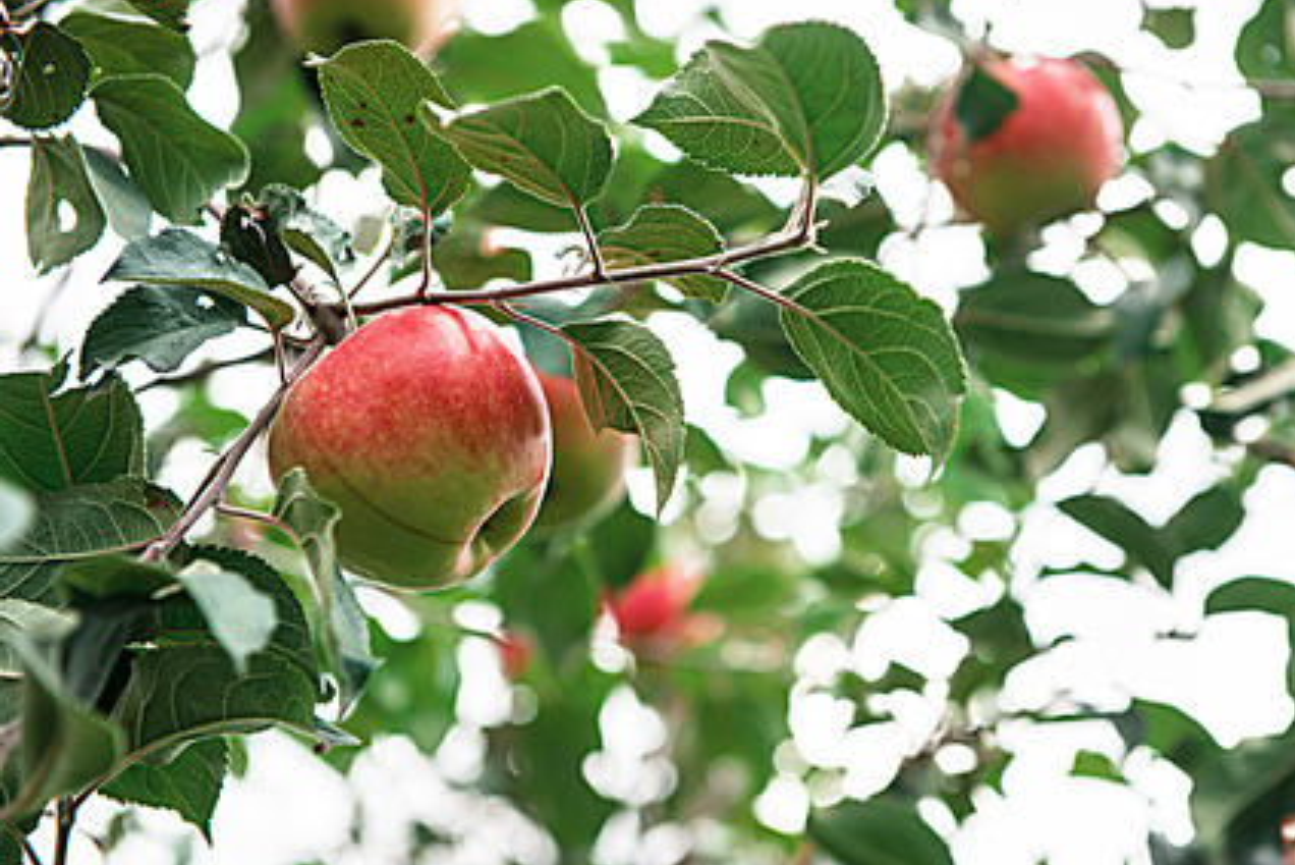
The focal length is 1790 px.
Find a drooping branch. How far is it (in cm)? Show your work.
Location: (649, 270)
Opposite edges: (361, 313), (813, 233)
Size in pixels = sqrt((813 - 361)^2 + (313 - 233)^2) = 459 px
Actual size: about 11.9 cm
Depth = focal length * actual size / size in pixels = 1790 * 11.9 / 459 = 46.4 cm
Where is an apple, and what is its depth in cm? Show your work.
Location: (419, 444)
Opposite edges: (389, 313), (453, 582)
Size in pixels = sqrt((453 - 389)^2 + (582 - 313)^2) = 277 px
Actual size: about 7.4 cm
Depth = focal length * actual size / size in pixels = 1790 * 7.4 / 277 = 47.8 cm
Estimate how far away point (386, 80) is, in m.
0.453
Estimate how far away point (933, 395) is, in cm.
47.5
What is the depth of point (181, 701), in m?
0.427
